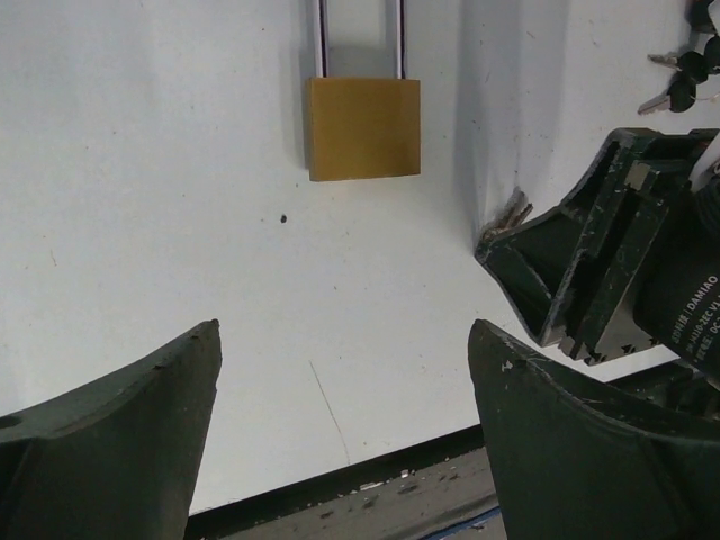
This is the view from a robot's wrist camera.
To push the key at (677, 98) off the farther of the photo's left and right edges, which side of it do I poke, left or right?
right
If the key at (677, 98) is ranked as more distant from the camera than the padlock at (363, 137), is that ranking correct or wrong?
correct
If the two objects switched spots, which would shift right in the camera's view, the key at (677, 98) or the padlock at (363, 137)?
the padlock
